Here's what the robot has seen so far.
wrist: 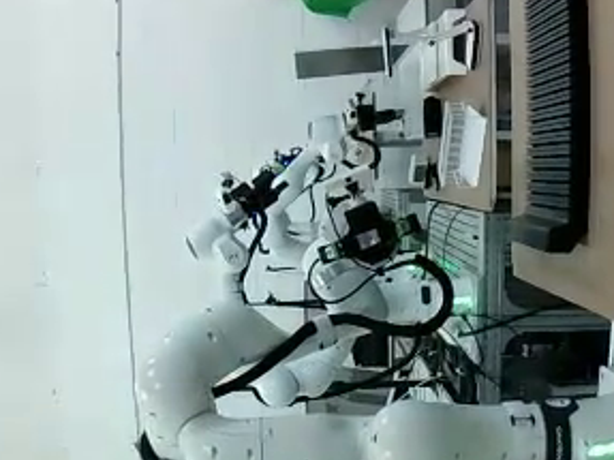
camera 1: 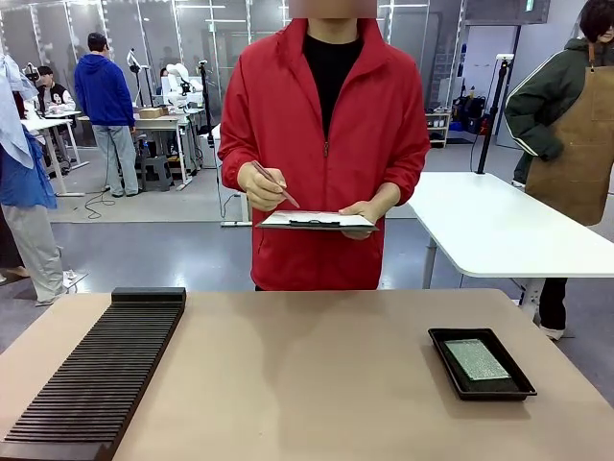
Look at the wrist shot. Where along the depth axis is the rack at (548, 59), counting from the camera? Looks like 0.93 metres.
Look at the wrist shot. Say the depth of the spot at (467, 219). It's roughly 2.31 metres from the lens.
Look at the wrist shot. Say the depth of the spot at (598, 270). It's 0.83 metres away.
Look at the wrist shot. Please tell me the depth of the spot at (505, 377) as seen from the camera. Approximately 2.15 metres.
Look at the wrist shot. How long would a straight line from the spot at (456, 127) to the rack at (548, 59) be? Roughly 1.40 metres.
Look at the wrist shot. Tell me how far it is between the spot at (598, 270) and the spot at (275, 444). Somewhere around 0.47 metres.
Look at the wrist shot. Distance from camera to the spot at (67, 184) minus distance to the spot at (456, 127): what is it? Depth difference is 3.08 metres.
